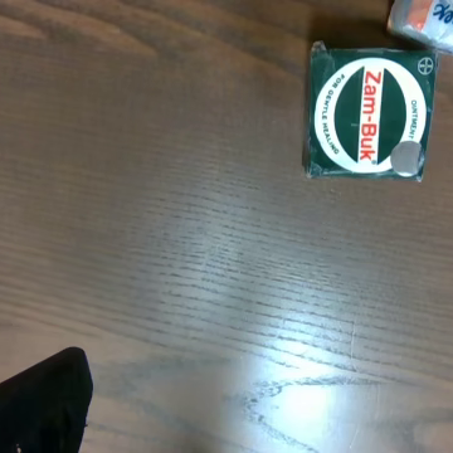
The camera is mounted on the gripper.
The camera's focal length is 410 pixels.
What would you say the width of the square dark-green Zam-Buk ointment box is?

Maybe 0.060 metres.

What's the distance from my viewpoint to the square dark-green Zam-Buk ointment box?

Roughly 0.200 metres from the viewpoint.

